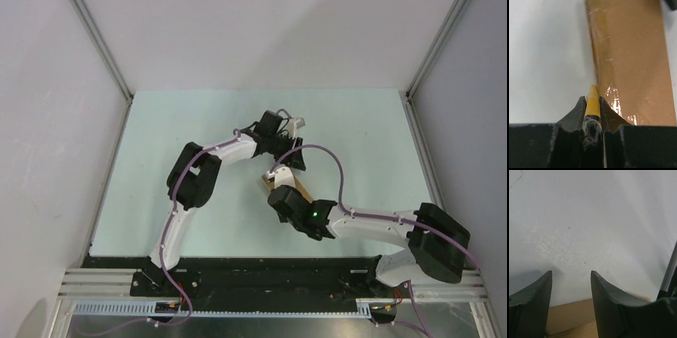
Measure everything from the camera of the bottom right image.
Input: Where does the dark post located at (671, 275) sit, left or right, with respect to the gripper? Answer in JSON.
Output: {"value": "right"}
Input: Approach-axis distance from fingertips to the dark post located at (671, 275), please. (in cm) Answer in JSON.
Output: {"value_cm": 12}
